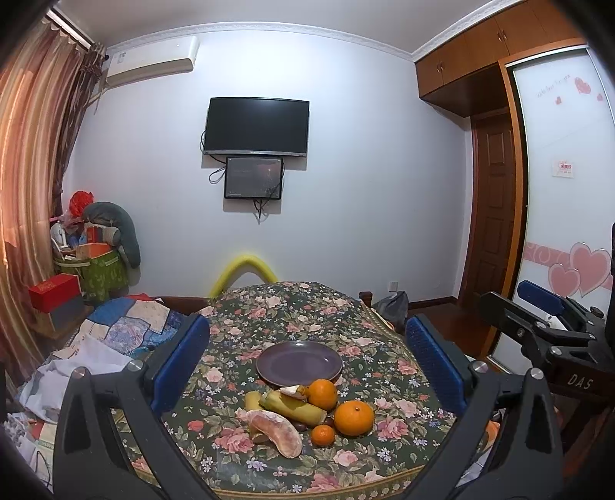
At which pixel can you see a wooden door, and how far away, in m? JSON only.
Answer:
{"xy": [496, 215], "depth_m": 1.667}

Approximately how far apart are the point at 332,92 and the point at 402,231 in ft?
4.260

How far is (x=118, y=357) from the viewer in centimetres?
48.7

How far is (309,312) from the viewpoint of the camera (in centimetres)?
82.0

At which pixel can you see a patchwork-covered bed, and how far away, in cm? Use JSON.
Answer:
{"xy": [116, 330], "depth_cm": 69.6}

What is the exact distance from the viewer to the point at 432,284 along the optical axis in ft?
7.057

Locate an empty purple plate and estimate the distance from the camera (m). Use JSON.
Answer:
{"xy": [299, 363], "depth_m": 0.505}

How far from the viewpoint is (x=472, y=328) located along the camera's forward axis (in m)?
1.714

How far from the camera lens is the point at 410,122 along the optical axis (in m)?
1.755

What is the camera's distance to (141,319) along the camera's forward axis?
2.751 feet

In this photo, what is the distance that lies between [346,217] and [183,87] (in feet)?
5.491

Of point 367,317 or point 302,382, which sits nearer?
point 302,382

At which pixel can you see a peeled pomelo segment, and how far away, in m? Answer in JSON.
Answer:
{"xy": [277, 425], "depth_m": 0.280}

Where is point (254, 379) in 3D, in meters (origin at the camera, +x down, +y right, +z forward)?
(0.277, -0.113, 0.437)

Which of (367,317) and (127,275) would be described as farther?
(127,275)

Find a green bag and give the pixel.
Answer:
[96,270]

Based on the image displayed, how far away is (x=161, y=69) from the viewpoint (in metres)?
1.179

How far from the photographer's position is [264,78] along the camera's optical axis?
1.449 m

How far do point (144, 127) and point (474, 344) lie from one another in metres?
3.129

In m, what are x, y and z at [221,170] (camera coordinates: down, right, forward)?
(-0.551, -0.612, 1.535)

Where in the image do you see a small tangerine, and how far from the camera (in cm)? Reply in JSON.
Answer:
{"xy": [323, 434], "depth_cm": 27.6}

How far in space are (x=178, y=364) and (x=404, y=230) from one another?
6.807 feet

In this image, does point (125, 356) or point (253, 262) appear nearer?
point (125, 356)
